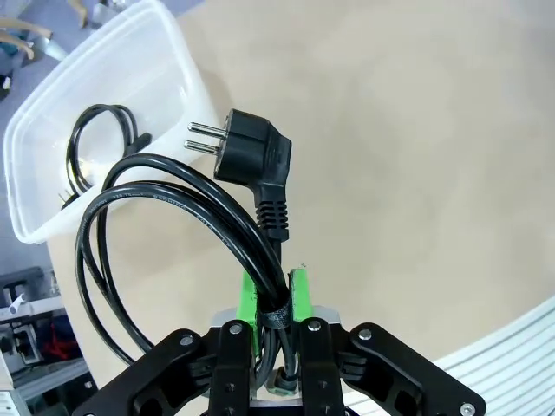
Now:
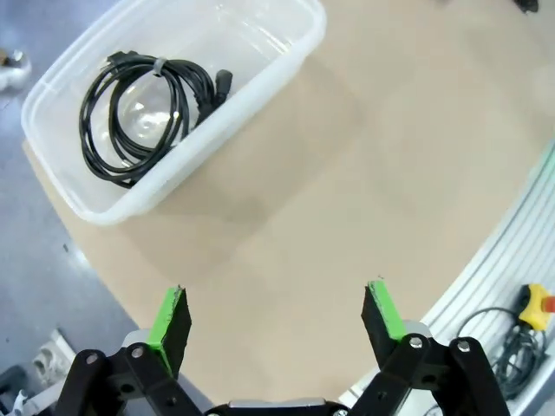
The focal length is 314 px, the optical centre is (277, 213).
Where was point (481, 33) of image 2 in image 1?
[507, 133]
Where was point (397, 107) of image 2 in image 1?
[311, 213]
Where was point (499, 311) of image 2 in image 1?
out of view
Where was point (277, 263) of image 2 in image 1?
[148, 310]
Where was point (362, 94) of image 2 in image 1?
hidden
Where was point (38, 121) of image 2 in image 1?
[18, 141]
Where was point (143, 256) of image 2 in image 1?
[74, 258]
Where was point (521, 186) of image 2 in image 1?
[446, 354]
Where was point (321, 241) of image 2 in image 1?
[183, 311]
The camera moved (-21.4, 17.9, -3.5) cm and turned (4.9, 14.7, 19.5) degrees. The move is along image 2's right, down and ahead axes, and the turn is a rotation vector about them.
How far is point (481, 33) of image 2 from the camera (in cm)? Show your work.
In image 1: (507, 133)
Lens distortion: too large to triangulate
Estimated depth ~ 41.6 cm
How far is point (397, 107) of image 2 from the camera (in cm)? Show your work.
In image 1: (311, 213)
Lens distortion: too large to triangulate
Estimated depth ~ 39.6 cm
